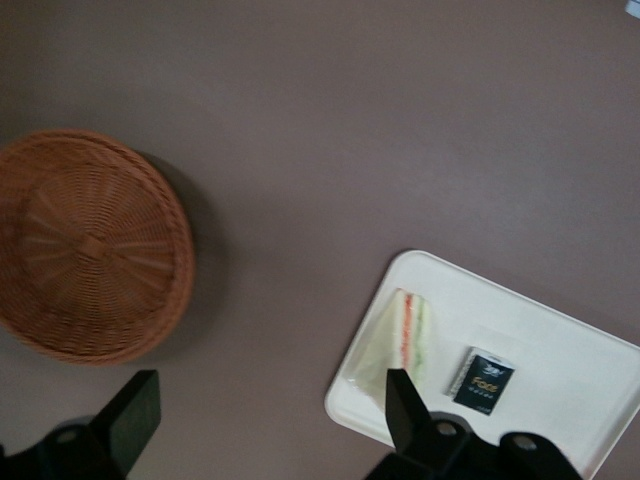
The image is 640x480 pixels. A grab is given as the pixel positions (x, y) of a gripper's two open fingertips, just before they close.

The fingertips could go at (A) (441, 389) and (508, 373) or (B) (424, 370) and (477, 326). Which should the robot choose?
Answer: A

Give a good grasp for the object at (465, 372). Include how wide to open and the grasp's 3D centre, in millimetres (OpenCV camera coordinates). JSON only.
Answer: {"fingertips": [[447, 393], [501, 351]], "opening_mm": 90, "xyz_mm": [199, 168, 508]}

